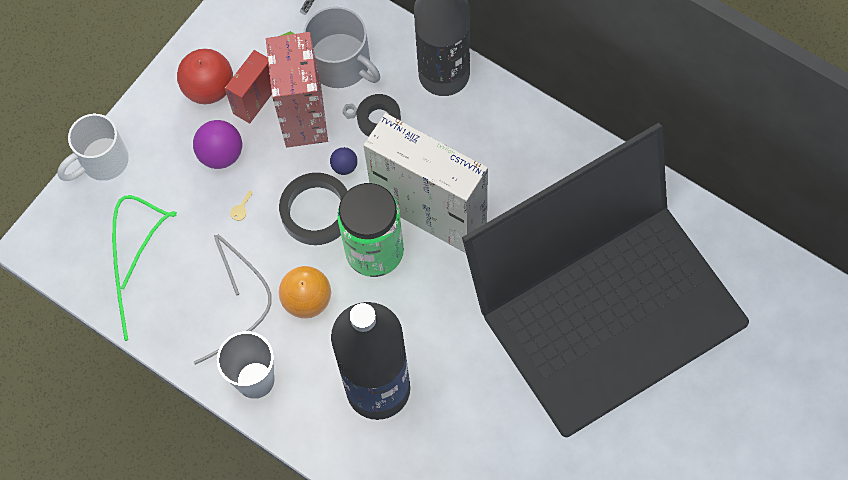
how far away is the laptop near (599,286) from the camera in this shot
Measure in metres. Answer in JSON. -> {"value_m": 2.11}
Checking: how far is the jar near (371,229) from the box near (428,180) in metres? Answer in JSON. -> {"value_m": 0.10}
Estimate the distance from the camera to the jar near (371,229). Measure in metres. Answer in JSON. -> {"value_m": 2.00}
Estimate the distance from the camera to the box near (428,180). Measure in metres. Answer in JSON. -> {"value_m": 1.98}
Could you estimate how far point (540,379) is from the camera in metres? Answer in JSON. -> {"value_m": 2.07}
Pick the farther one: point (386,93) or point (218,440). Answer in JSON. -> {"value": "point (218,440)"}
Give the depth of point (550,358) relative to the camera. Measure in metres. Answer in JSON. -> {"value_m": 2.08}
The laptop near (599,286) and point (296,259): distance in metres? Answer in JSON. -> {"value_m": 0.43}
